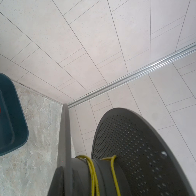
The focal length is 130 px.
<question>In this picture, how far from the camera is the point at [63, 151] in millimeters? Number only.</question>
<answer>85</answer>
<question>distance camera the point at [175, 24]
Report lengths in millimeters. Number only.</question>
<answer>632</answer>
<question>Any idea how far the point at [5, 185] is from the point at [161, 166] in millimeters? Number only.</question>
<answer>433</answer>
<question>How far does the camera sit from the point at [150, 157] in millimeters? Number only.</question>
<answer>102</answer>
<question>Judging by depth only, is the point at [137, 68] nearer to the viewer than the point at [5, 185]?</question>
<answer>Nope.</answer>
